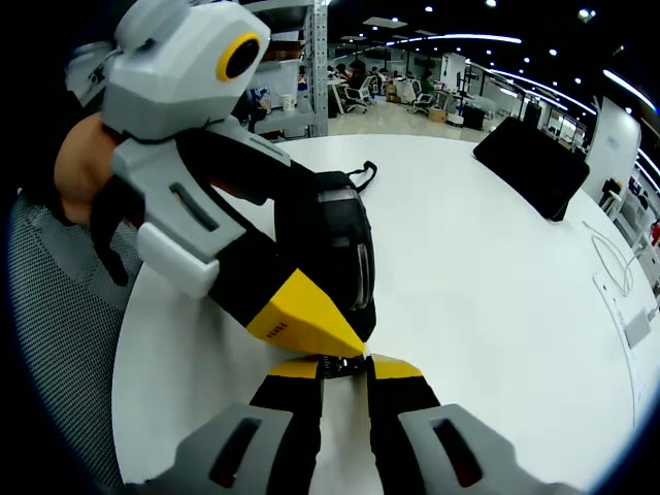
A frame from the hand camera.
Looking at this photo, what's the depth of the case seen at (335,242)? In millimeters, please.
~84 mm
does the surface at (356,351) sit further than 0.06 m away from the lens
yep
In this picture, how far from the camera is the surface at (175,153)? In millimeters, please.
~75 mm
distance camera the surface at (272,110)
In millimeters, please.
~885 mm
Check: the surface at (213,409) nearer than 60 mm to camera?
nope
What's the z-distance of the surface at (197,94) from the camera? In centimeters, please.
~6.4 cm
